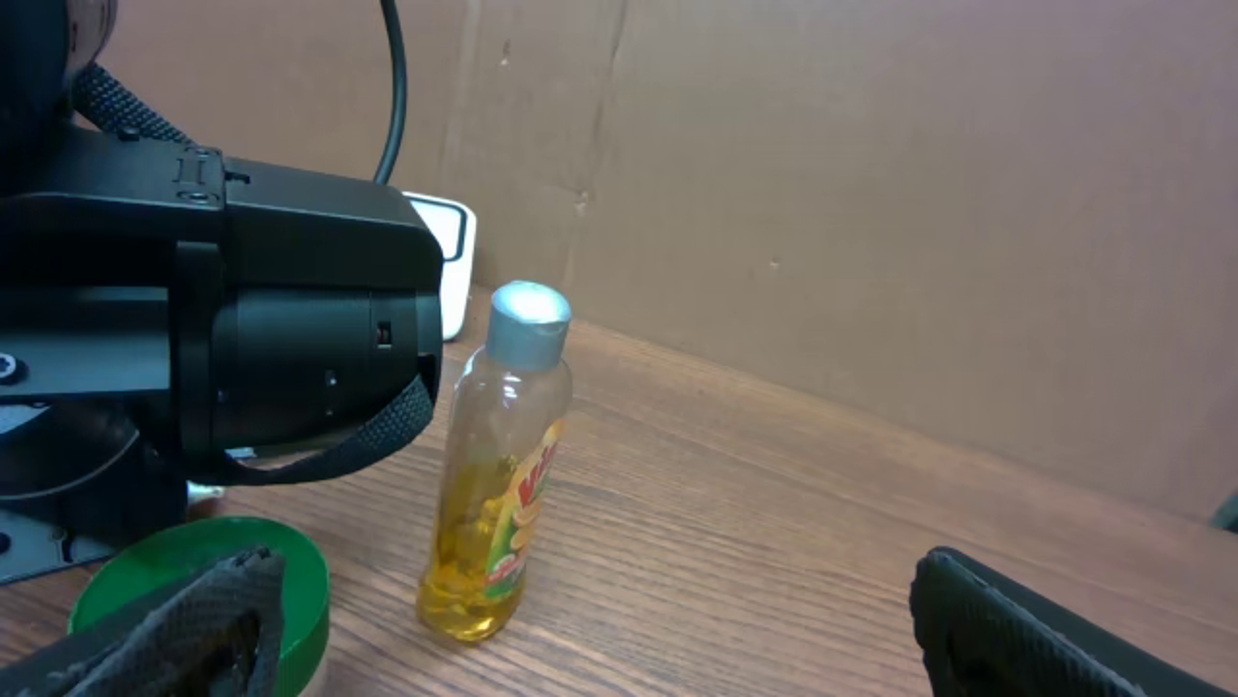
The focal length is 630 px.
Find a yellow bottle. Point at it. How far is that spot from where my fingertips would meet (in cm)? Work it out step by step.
Where the fingertips would meet: at (611, 576), depth ≈ 9.5 cm
Yellow bottle: at (513, 388), depth ≈ 24.1 cm
Ahead = object depth - fingertip depth = 24.1 - 9.5 = 14.6 cm
Right of the fingertips ≈ -3.8 cm
Down from the fingertips ≈ -1.9 cm
Distance = √(ahead² + right² + down²) = √(14.6² + (-3.8)² + (-1.9)²) = 15.2 cm
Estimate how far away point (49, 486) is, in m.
0.179
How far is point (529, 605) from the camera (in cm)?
31.5
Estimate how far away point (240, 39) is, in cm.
63.1
